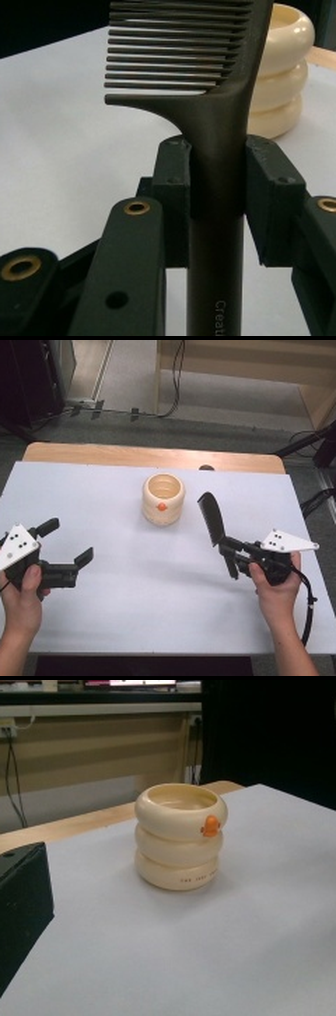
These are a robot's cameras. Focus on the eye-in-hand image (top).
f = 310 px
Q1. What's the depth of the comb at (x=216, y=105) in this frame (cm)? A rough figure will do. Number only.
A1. 8

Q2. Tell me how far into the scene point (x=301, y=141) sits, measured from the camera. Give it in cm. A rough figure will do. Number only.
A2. 27

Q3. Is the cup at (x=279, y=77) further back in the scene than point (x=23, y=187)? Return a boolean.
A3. false

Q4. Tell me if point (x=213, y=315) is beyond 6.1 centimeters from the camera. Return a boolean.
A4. true

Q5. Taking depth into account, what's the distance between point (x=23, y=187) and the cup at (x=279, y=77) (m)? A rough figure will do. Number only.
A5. 0.24

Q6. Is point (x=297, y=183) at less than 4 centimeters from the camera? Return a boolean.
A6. false

